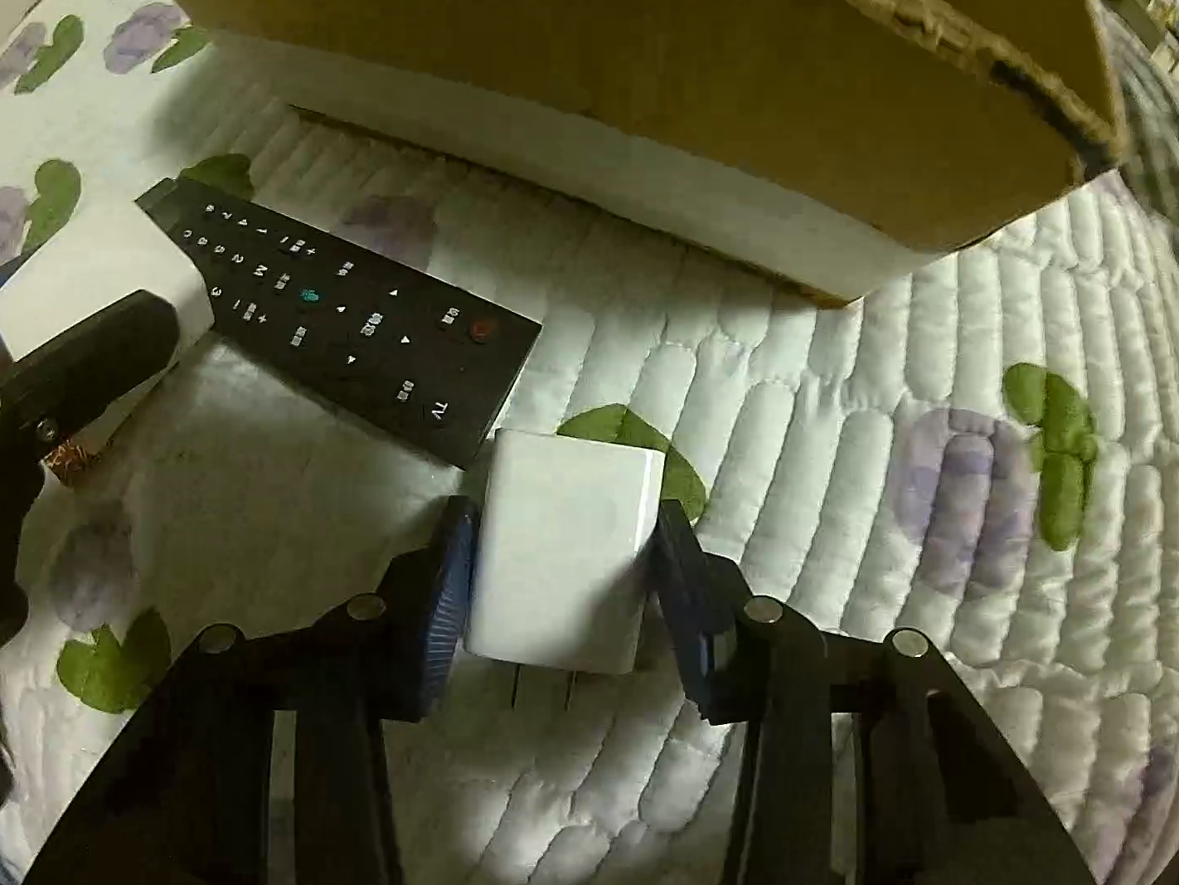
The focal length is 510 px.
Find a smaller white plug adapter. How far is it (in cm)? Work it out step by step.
Position in the image: (565, 552)
Edges: (478, 541), (642, 564)
Apparent span = √((642 - 478)² + (564 - 541)²) = 166 px
Actual span ≈ 3.5 cm
Depth = focal length × actual span / apparent span = 510 × 3.5 / 166 = 10.8 cm
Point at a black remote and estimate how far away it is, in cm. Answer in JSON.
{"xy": [350, 316], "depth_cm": 12.2}
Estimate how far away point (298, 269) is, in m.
0.126
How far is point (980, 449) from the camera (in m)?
0.098
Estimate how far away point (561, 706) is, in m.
0.107
